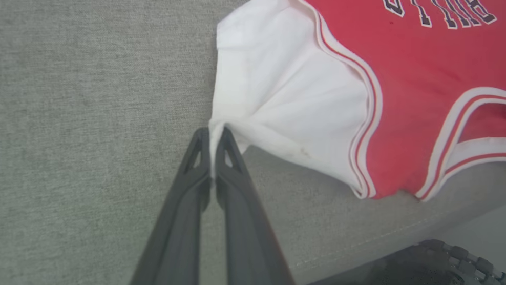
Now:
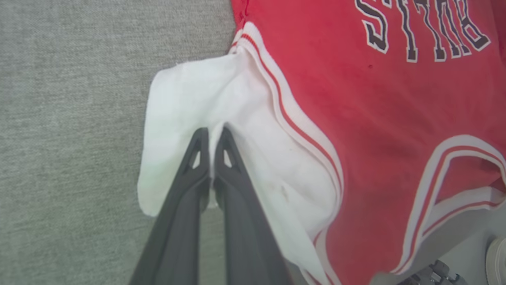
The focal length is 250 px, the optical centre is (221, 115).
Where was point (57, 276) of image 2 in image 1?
[153, 146]
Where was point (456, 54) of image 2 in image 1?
[466, 24]
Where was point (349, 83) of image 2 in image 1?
[369, 35]
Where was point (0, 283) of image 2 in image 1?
[113, 146]
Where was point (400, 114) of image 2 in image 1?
[416, 62]
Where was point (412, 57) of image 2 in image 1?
[425, 22]
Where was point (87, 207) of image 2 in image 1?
[176, 99]
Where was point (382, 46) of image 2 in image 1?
[398, 11]
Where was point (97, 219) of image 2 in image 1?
[182, 109]
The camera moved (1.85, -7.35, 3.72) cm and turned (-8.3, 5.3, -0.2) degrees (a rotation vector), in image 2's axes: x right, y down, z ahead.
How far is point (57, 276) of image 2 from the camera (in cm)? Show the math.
In image 1: (153, 146)
Lens distortion: too large to triangulate
Depth ≈ 10.4 cm
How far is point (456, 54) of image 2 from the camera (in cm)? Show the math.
In image 1: (466, 24)
Lens distortion: too large to triangulate
Depth ≈ 20.5 cm
